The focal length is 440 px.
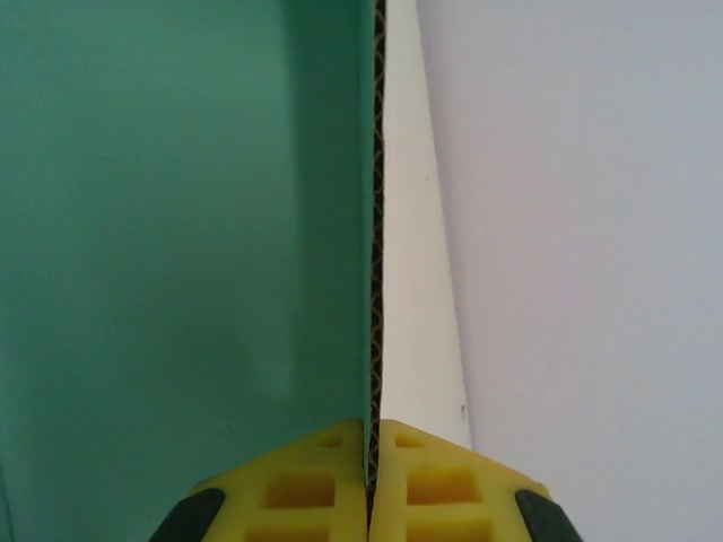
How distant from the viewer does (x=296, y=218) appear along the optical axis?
0.282 feet

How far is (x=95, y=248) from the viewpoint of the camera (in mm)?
84

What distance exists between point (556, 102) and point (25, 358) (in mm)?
465

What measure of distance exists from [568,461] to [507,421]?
0.256ft

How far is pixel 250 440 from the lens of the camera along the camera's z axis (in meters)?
0.095

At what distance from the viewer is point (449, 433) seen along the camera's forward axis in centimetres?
45.6

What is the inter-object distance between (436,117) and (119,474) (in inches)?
18.27

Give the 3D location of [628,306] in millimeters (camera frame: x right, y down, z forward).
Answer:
(266, 36, 439)

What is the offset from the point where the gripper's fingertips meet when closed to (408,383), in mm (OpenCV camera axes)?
(37, 60, 279)

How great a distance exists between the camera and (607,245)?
43.6 centimetres

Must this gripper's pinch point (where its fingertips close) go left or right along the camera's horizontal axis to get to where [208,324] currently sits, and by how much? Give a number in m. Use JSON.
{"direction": "left", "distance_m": 0.032}

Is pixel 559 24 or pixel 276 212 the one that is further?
pixel 559 24

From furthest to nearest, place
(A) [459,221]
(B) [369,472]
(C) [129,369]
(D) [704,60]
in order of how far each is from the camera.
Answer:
(A) [459,221] → (D) [704,60] → (C) [129,369] → (B) [369,472]

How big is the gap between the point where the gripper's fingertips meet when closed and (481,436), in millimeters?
511

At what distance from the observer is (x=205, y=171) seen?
84mm

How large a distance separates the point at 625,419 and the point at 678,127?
29.7 cm

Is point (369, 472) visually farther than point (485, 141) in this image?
No

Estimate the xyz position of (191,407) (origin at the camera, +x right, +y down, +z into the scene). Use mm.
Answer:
(-36, 29, 92)

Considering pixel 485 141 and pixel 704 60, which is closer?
pixel 704 60

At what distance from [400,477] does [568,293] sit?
0.450 metres

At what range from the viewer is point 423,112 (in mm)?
432

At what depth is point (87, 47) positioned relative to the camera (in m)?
0.078

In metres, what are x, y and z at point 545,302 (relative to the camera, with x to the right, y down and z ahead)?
(0.199, 0.035, 0.481)

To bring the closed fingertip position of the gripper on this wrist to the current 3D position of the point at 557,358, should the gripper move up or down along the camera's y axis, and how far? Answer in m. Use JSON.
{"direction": "down", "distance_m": 0.063}

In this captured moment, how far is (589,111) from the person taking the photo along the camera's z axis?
0.417 m

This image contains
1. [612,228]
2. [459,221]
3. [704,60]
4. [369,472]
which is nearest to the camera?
[369,472]

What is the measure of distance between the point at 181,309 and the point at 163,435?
2.8 centimetres
